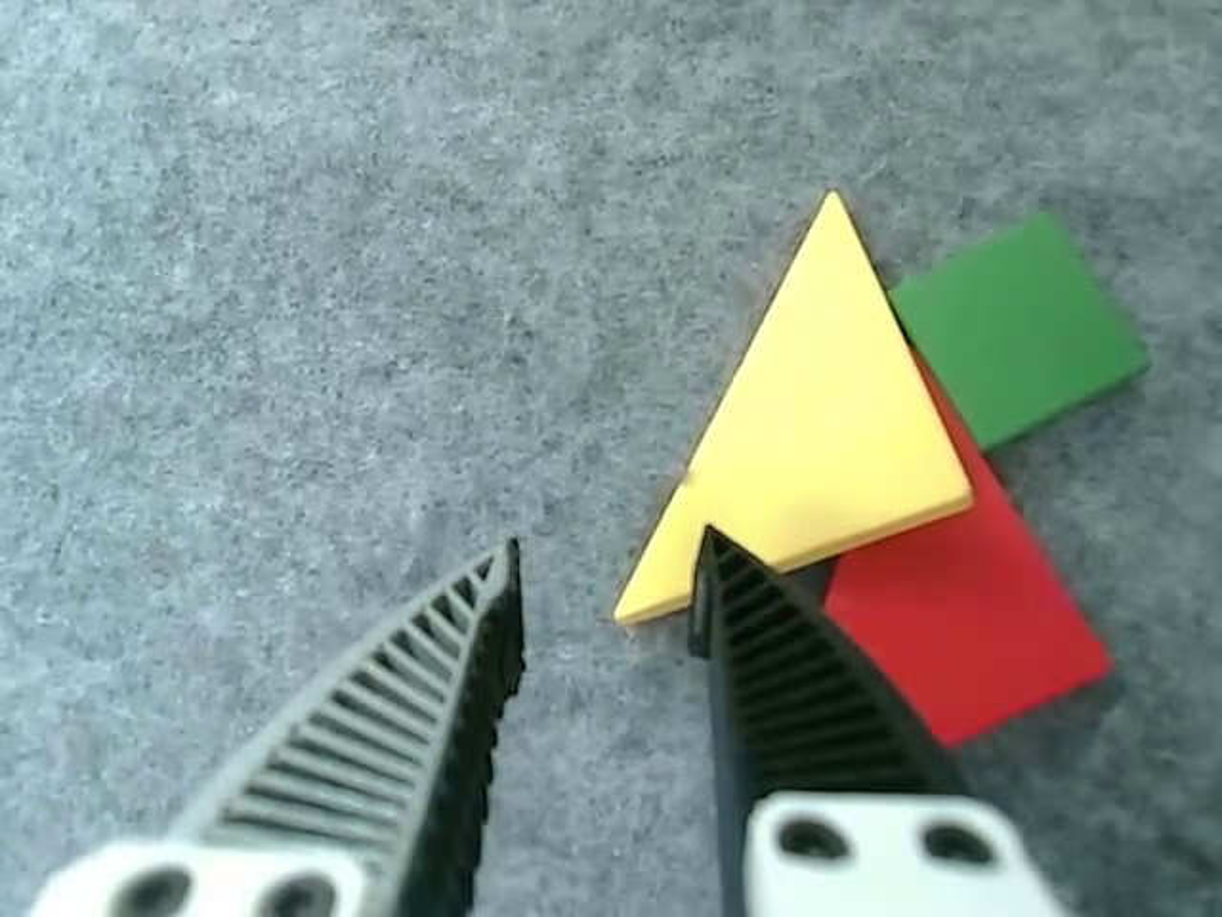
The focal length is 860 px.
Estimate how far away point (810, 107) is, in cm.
18.7
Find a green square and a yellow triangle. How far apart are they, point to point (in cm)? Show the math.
Green square: at (1022, 325), depth ≈ 16.2 cm
Yellow triangle: at (821, 430), depth ≈ 15.8 cm
Difference in the image plane ≈ 4.3 cm
Depth difference = 16.2 − 15.8 = 0.4 cm
Straight-line distance = √(difference in the image plane² + depth difference²) = √(4.3² + 0.4²) = 4.3 cm
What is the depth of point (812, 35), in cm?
19.0
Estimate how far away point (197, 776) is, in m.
0.18
